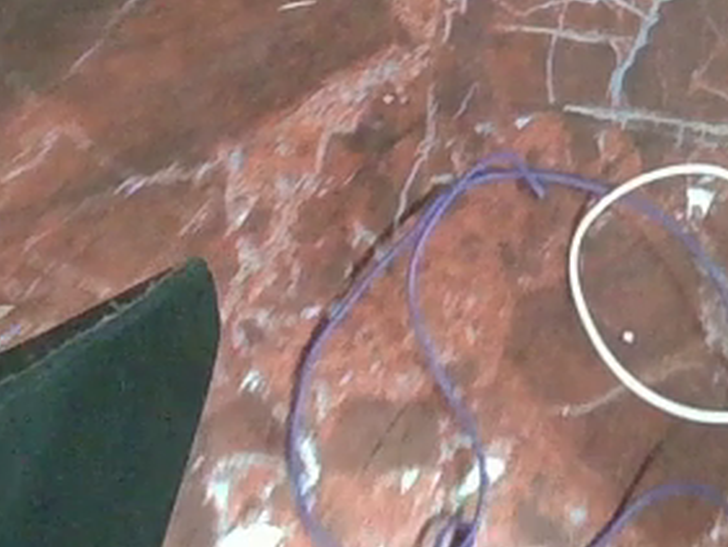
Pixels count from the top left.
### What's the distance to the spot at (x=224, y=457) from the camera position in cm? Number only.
26.1

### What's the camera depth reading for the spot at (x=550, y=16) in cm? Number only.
29.9

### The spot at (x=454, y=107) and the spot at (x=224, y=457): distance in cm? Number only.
11.2

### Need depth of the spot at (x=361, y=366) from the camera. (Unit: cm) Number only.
27.4

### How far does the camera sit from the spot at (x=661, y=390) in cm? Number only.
30.5

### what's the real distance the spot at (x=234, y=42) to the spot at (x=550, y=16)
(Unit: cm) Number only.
9.7

